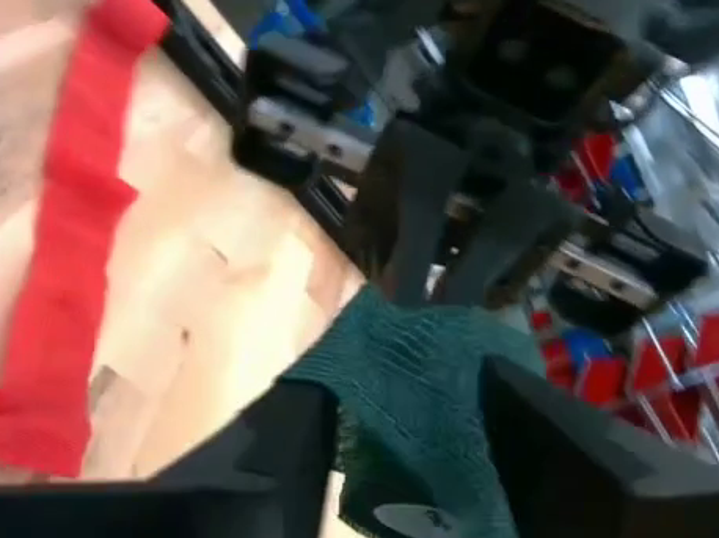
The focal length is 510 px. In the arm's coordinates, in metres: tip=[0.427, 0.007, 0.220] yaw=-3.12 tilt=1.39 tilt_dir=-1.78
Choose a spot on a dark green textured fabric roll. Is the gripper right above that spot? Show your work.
Dark green textured fabric roll: pixel (394, 358)
Spot straight below the gripper: below the picture
Gap right in the picture ≈ -0.010 m
Gap up in the picture ≈ -0.007 m, after correcting for the viewing angle (in raw pixels, the point is above the landing spot)
Picture right, in the arm's axes = (cos(yaw), sin(yaw)) = (cos(-3.12), sin(-3.12)) = (-1.000, -0.022)
Picture up, in the arm's axes = (-sin(yaw), cos(yaw)) = (0.022, -1.000)
Move = gap right × picture right + gap up × picture up = -0.010 × (-1.000, -0.022) + (-0.007) × (0.022, -1.000) = (0.010, 0.007) m
Target = tip + move = (0.427, 0.007) + (0.010, 0.007) = (0.437, 0.014) m
Distance to move = √(0.010² + 0.007²) = 0.012 m
Lined up (within 0.02 m)? 0.012 < 0.02, so yes
